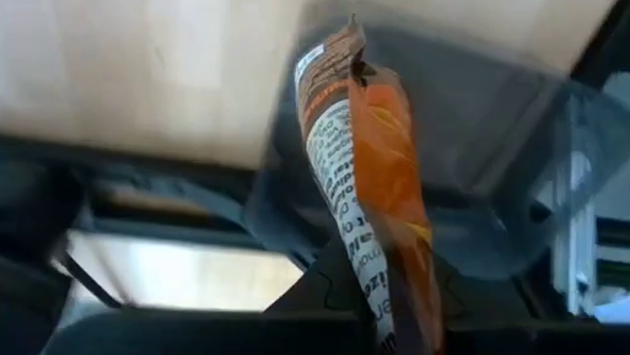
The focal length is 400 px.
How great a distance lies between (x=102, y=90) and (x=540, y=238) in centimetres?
32.4

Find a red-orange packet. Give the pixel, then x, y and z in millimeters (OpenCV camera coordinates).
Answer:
(364,178), at (10, 0, 79)

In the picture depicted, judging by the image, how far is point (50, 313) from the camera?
0.635ft

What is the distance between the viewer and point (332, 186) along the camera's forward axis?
0.083 metres

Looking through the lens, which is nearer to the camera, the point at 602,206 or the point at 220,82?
the point at 220,82

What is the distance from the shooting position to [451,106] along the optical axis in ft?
0.947

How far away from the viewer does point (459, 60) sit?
266mm

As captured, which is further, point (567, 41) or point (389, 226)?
point (567, 41)

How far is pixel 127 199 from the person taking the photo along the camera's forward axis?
31.2 centimetres

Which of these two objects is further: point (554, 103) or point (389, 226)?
point (554, 103)

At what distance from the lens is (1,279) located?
190 mm

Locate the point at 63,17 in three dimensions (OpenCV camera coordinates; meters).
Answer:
(-0.148, -0.094, 0.232)

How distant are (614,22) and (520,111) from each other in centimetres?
7.9

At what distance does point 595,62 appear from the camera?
27.0cm

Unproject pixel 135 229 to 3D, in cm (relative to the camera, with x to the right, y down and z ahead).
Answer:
(-14.3, 4.1, 31.9)

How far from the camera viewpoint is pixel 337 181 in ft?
0.270

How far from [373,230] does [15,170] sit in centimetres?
27.9

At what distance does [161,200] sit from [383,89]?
0.259 metres
